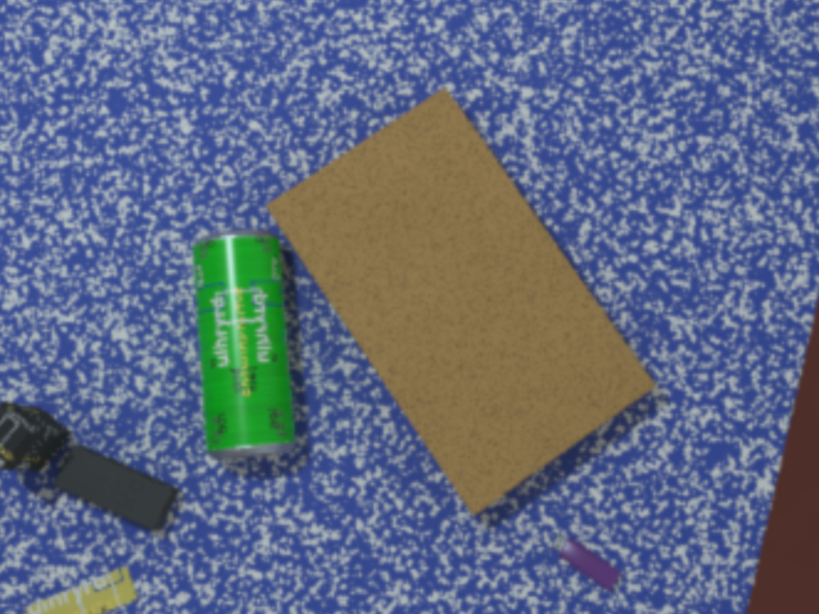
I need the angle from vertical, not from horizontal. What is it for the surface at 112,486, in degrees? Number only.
90

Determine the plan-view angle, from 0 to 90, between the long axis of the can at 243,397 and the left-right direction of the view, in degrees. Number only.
84

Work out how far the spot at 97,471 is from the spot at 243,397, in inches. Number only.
4

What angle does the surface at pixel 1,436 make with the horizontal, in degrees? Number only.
0

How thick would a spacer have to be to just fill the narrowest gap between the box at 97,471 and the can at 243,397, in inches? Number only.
1

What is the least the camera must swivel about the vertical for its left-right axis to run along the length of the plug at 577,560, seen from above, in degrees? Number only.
35

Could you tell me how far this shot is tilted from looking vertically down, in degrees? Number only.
7

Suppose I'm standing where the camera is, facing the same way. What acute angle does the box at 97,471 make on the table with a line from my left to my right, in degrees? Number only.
24

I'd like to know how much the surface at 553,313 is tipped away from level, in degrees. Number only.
0

